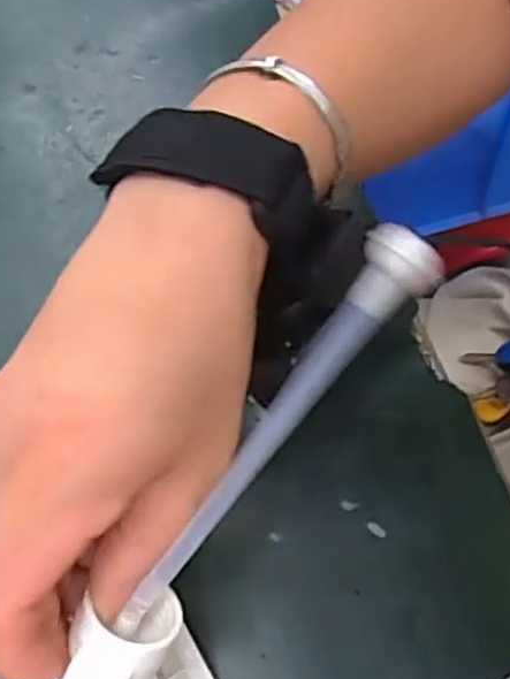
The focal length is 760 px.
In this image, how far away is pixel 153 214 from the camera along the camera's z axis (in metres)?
0.197

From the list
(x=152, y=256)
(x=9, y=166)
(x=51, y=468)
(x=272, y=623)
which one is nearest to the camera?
(x=51, y=468)

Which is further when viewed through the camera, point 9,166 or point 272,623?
point 9,166

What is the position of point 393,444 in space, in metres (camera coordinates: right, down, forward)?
(0.055, 0.042, 0.302)

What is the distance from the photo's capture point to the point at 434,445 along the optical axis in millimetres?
302

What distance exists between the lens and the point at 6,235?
1.195 feet

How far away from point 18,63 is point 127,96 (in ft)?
0.214

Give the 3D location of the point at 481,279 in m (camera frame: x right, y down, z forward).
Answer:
(0.166, -0.044, 0.547)

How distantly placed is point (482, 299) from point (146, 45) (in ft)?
0.942

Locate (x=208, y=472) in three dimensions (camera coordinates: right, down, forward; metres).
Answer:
(-0.012, 0.034, 0.198)

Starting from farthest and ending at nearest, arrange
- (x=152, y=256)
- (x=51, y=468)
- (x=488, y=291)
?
(x=488, y=291)
(x=152, y=256)
(x=51, y=468)

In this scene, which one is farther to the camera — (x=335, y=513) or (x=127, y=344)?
(x=335, y=513)

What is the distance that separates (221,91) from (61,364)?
11.2 cm

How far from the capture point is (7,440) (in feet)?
0.553

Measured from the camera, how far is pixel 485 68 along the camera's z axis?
11.16 inches

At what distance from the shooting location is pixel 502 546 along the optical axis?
285mm

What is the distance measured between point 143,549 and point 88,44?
0.317 m

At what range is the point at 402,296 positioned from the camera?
190mm

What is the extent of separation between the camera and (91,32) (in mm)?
421

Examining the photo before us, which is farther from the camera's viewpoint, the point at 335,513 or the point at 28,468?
the point at 335,513

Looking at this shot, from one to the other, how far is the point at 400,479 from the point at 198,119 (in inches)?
6.41

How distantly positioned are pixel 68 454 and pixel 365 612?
15.7 centimetres

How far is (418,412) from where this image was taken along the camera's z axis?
306 millimetres
